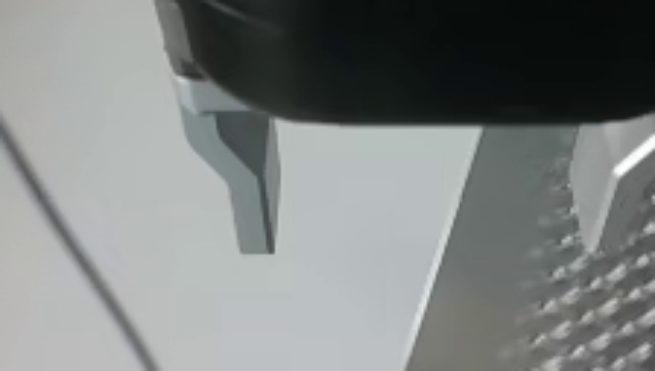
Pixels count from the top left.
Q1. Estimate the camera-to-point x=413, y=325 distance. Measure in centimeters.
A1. 48.2

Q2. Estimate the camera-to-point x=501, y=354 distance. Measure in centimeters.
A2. 46.0

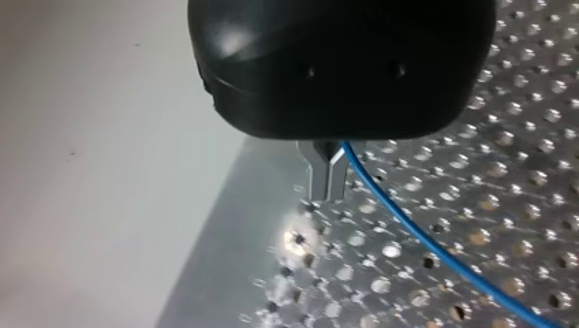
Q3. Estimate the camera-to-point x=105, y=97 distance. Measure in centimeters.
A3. 32.5

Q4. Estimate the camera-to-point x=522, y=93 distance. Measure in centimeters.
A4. 24.5

